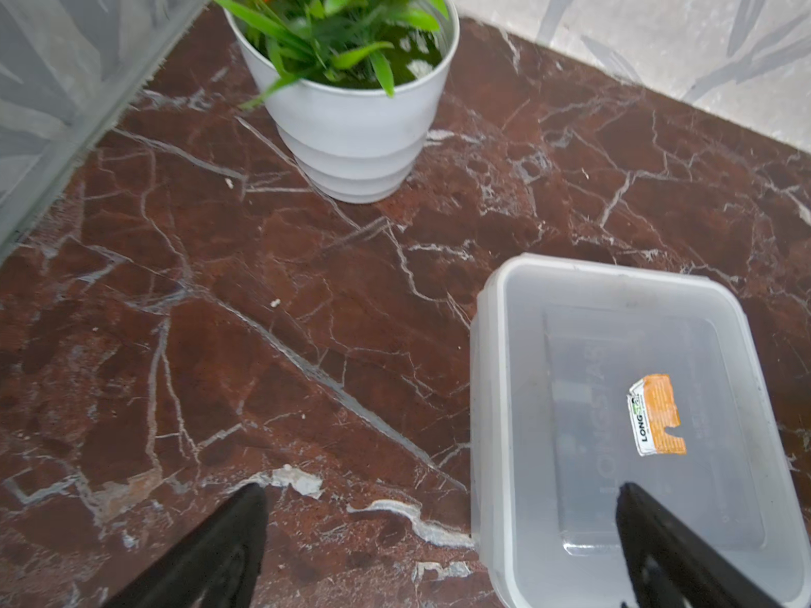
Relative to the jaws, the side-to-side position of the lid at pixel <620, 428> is 9.4 cm to the right.
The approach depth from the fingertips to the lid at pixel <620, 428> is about 7.5 cm.
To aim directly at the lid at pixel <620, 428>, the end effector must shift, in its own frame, down.
